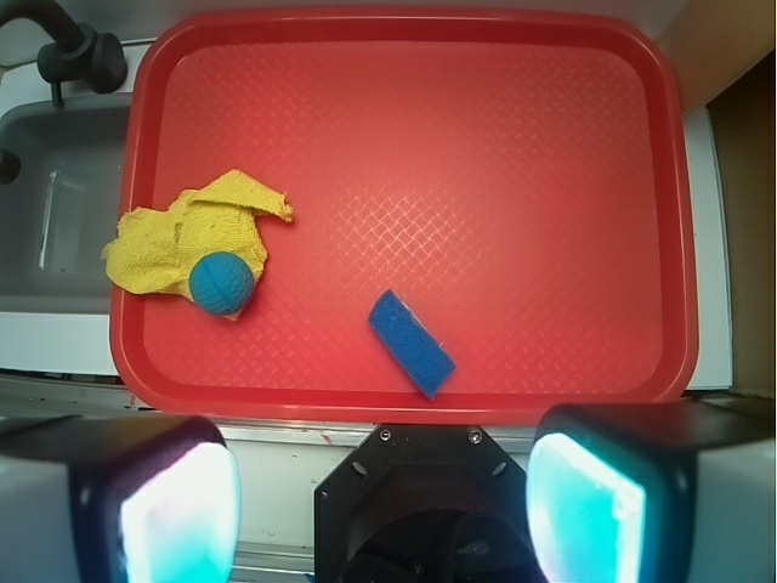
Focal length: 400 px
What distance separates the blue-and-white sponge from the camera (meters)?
Roughly 0.263 metres
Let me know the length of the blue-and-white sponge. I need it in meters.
Roughly 0.069 metres
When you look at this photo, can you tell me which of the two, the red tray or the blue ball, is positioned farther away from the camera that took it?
The red tray
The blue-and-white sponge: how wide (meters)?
Roughly 0.028 metres
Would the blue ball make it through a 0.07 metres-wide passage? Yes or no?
Yes
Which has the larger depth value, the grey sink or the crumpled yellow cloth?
The grey sink
